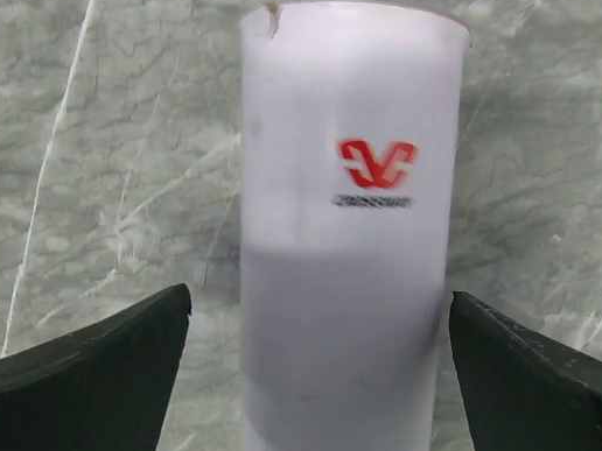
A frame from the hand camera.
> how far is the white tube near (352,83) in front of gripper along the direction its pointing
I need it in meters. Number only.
0.020
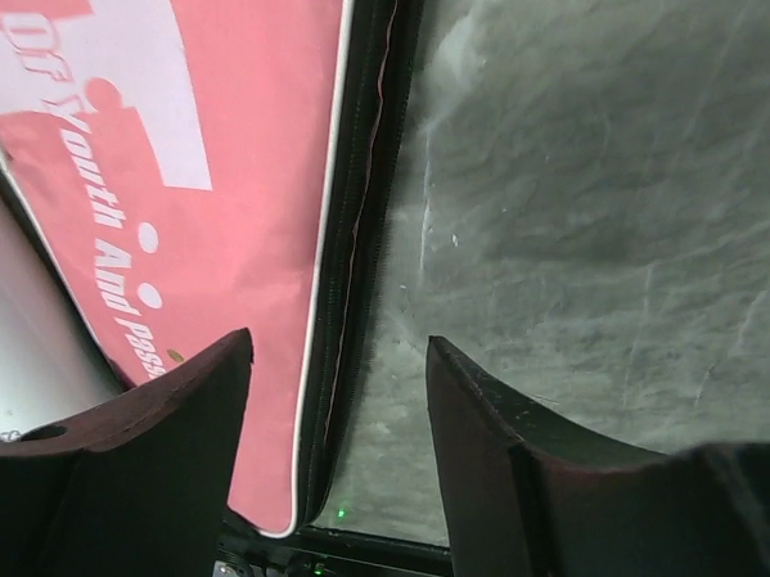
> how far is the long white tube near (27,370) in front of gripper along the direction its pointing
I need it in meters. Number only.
0.036
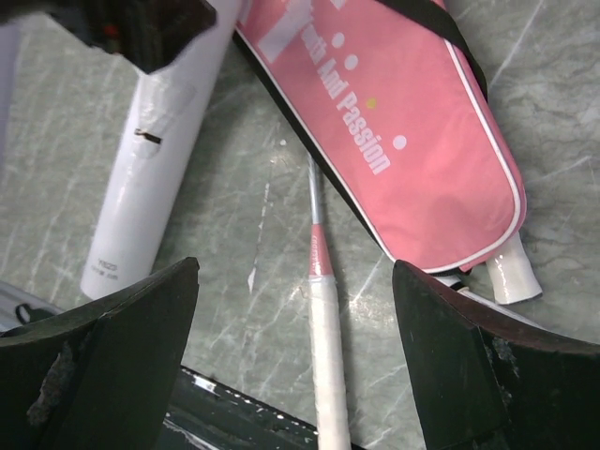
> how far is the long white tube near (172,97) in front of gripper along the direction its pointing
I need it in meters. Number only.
0.223
